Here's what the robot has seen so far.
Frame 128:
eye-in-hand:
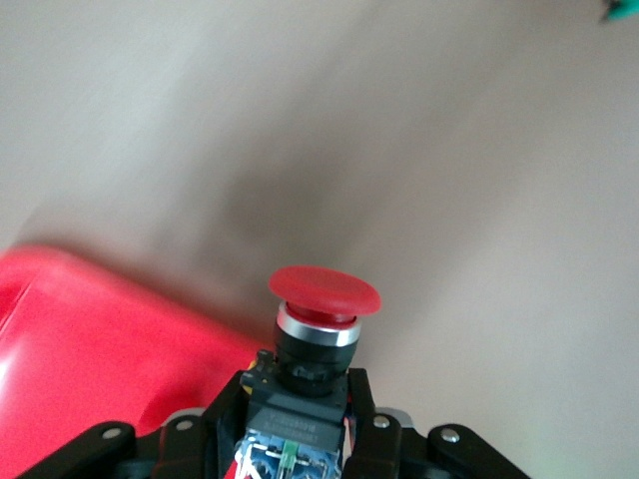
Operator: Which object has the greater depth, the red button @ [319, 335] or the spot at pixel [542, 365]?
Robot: spot at pixel [542, 365]
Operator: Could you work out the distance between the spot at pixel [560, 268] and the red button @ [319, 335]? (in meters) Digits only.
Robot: 0.307
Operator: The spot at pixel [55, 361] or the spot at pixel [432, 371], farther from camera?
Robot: spot at pixel [432, 371]
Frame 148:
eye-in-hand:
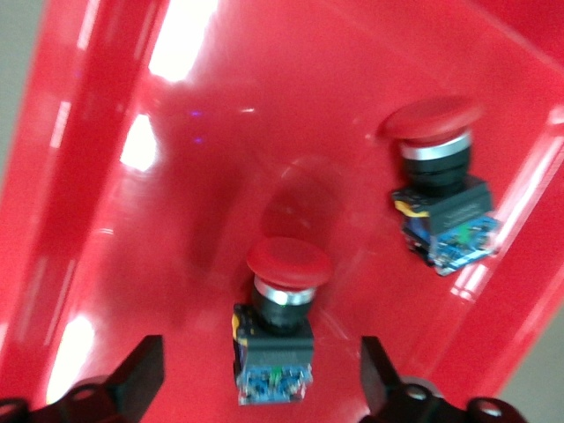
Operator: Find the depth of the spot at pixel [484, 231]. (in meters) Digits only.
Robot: 0.160
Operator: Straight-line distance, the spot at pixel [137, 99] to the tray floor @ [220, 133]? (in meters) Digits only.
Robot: 0.036
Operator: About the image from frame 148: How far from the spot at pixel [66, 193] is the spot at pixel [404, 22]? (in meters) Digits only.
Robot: 0.158
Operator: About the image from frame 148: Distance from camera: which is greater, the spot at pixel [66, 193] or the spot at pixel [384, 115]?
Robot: spot at pixel [384, 115]
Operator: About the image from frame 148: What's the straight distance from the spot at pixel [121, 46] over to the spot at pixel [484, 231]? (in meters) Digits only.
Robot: 0.172
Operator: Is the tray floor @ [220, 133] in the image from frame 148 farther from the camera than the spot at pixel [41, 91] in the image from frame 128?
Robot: No
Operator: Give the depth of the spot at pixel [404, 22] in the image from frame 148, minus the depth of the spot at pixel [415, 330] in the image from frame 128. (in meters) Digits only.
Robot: -0.179
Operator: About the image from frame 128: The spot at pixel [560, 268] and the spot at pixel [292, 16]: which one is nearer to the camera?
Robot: spot at pixel [292, 16]
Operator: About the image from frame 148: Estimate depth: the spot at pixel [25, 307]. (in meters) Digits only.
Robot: 0.135
